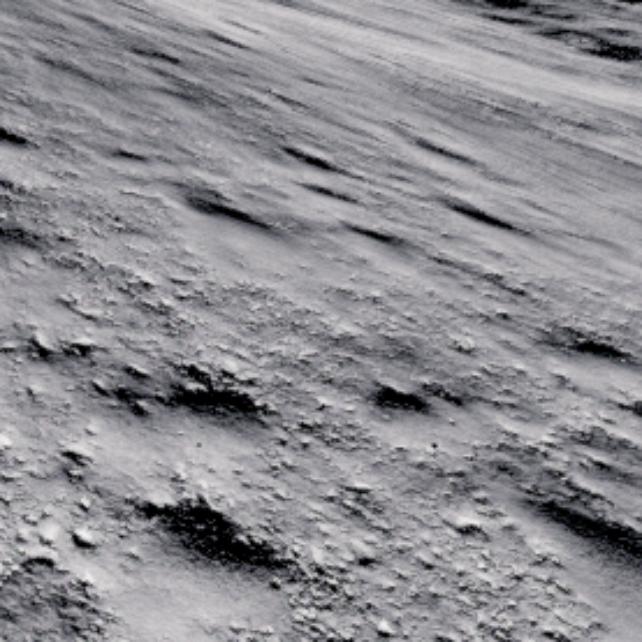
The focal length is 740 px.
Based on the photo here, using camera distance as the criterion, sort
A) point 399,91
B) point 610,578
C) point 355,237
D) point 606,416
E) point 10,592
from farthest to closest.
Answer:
1. point 399,91
2. point 355,237
3. point 606,416
4. point 610,578
5. point 10,592

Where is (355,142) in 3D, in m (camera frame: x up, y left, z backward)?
(2.70, -0.45, -11.24)

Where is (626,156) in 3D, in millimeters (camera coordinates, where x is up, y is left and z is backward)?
(3861, -6758, -18471)

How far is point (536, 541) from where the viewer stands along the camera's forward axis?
4.28m

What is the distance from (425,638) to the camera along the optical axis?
11.1 ft

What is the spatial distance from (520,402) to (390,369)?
971 millimetres

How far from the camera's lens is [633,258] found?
10431mm

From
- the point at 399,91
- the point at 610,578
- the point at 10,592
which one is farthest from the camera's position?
the point at 399,91

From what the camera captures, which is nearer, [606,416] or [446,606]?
[446,606]

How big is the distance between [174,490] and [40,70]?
7284 millimetres

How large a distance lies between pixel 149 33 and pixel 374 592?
478 inches

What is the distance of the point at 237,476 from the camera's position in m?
3.80

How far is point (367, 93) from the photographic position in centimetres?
1507

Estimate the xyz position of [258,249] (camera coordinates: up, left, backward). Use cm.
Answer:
(64, 58, -645)

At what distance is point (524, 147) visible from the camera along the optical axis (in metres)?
15.5

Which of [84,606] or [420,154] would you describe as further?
[420,154]

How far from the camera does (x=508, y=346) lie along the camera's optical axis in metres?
6.48

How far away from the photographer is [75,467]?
3405 millimetres

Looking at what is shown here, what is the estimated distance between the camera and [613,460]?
5394mm

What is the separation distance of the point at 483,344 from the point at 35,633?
176 inches

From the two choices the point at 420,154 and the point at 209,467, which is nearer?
the point at 209,467

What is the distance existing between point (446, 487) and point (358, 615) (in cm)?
124

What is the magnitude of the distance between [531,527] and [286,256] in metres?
3.07
